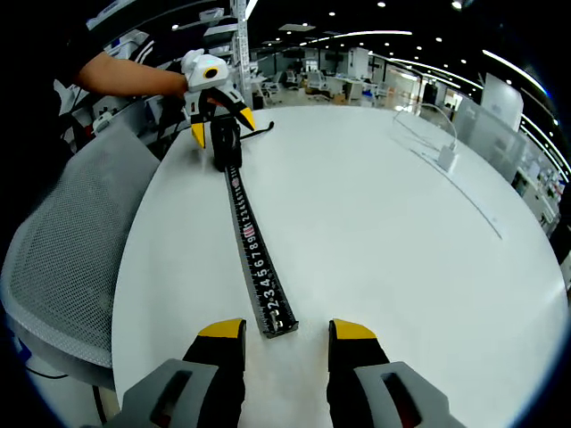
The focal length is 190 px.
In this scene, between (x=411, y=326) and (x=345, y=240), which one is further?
(x=345, y=240)

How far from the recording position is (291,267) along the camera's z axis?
172 mm

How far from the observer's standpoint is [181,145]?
1.340 feet

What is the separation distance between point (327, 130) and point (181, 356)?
1.614ft

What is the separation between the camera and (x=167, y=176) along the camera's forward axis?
0.301 meters

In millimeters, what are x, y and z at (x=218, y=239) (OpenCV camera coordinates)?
(-76, 15, 195)

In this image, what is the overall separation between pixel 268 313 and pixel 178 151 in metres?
0.441

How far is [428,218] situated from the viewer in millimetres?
210

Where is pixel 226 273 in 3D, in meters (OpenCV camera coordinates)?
(-0.058, 0.044, 0.167)

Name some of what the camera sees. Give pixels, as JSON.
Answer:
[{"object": "grey mesh chair", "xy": [62, 259]}]

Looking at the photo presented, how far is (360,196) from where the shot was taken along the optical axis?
0.780 ft

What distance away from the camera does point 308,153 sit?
32.1 centimetres

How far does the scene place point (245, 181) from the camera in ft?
0.874

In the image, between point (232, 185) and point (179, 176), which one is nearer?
point (232, 185)

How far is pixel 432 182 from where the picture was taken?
0.272 meters

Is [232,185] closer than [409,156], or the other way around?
[232,185]

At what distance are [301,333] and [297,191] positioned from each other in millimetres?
174
